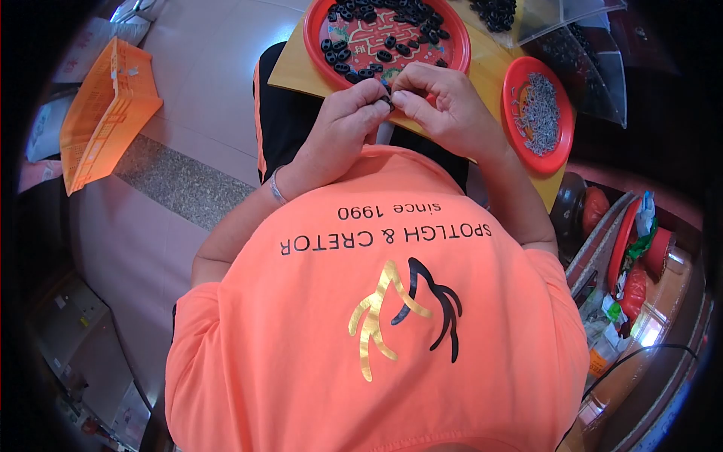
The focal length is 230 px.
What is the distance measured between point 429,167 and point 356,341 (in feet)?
0.783

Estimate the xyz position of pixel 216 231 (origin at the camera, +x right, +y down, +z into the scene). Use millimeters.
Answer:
(-195, -12, 251)

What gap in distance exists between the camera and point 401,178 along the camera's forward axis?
0.222 metres

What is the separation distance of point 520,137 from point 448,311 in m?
0.371

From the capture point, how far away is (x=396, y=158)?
0.259 m

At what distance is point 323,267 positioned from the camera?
0.153 m

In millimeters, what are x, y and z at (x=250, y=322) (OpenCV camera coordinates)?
(-77, 54, 130)

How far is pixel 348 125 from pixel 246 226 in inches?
6.09

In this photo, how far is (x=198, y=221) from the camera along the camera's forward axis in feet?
2.659

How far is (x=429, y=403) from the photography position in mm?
113

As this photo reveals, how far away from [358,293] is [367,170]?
13.4 centimetres

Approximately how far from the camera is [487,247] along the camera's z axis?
0.172 m

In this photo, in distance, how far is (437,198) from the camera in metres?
0.194

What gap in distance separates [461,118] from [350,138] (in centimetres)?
9.7

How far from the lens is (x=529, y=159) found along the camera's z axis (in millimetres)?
333

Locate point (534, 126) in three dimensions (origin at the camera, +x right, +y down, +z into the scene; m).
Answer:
(0.320, -0.220, 0.319)

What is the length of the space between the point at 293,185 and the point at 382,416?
205mm

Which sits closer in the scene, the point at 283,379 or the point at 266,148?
the point at 283,379

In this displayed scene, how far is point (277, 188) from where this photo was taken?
0.709 feet
